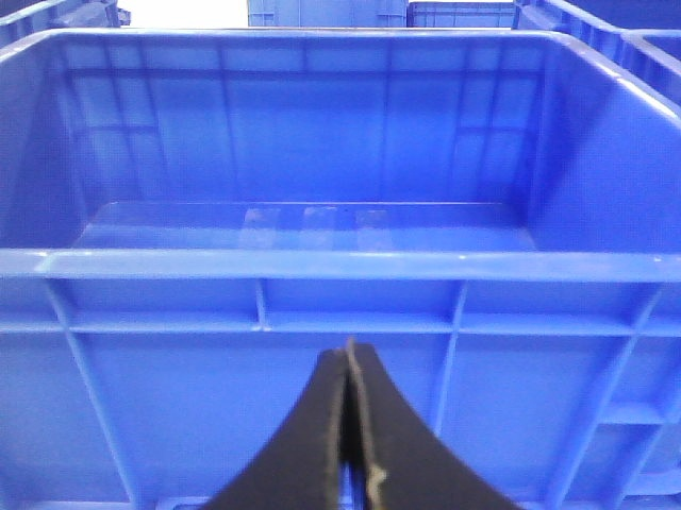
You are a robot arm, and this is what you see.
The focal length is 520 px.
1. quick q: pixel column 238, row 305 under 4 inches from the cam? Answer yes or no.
No
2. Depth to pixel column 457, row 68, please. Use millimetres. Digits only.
409
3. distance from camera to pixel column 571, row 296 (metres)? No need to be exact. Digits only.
0.17
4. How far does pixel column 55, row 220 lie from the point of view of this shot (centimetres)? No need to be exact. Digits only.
41
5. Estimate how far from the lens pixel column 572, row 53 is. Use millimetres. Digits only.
366
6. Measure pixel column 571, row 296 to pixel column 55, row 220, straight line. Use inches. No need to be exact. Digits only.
15
